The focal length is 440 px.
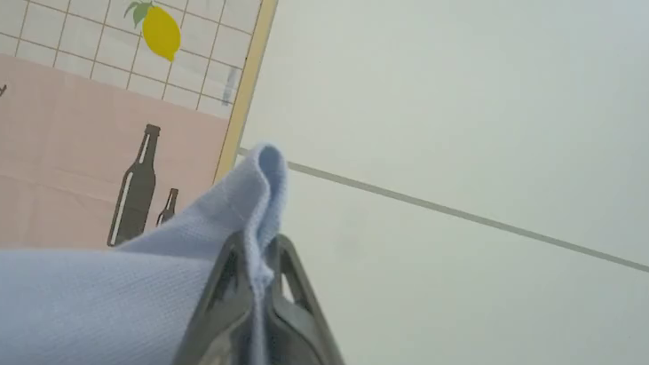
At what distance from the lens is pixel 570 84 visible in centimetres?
90.7

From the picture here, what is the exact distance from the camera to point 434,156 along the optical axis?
2.674 feet

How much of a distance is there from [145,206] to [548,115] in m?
0.74

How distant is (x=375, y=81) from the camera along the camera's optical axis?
0.76 meters

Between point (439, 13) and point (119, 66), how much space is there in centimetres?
53.6

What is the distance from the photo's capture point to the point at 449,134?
2.697 feet

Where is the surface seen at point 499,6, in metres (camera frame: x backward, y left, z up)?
(-0.840, -0.300, 0.306)

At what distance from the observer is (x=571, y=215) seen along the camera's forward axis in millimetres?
938

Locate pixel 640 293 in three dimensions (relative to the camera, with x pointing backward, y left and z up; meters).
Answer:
(-1.065, -0.687, -0.246)

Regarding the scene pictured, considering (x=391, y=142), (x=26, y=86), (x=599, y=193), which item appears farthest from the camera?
(x=599, y=193)

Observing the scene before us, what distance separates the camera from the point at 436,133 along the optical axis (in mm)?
813

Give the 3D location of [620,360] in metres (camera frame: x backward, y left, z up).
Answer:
(-1.069, -0.655, -0.400)

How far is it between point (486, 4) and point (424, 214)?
38.0cm

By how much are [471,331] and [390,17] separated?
56.4 cm

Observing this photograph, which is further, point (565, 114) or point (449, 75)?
point (565, 114)

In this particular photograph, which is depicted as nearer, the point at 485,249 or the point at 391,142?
the point at 391,142

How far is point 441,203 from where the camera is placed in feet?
2.73

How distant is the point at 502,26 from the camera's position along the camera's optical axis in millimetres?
845

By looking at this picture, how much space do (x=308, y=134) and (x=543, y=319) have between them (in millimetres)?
642

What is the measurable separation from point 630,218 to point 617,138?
17.0 centimetres

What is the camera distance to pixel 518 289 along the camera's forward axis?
0.94m

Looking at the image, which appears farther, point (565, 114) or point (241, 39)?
point (565, 114)

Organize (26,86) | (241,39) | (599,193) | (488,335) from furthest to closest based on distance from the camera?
(599,193) → (488,335) → (241,39) → (26,86)
